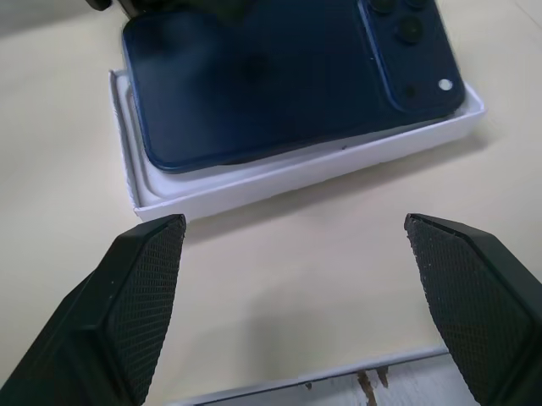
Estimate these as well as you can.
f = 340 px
The depth of the white box seen at x=297, y=170 is 14.7 cm.
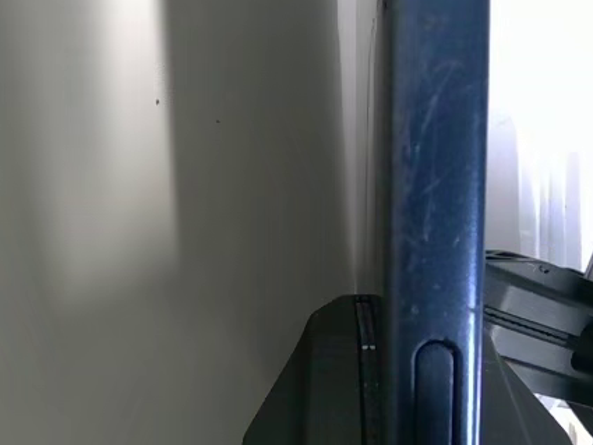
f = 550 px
The depth of the phone seen at x=436, y=207 is 5.5 cm.
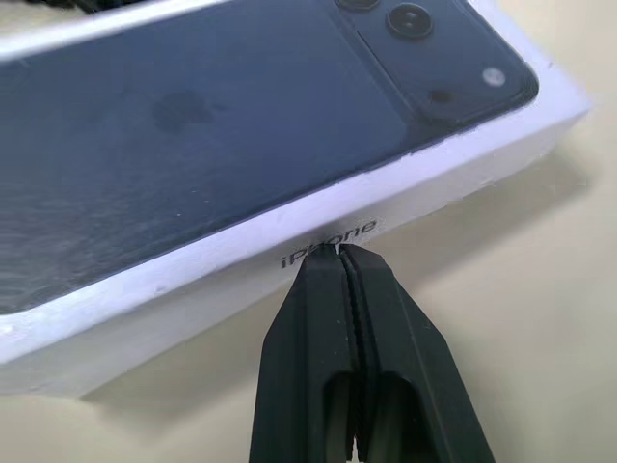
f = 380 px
The depth of the lid seen at x=240, y=124 is 9.4 cm.
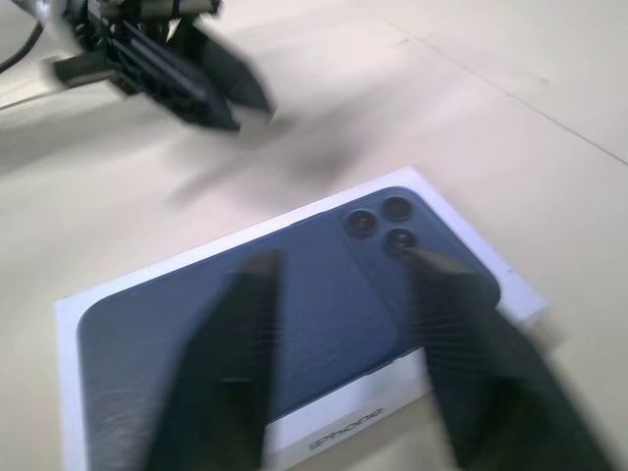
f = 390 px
The depth of the surface at x=380, y=138 is 24.8 cm.
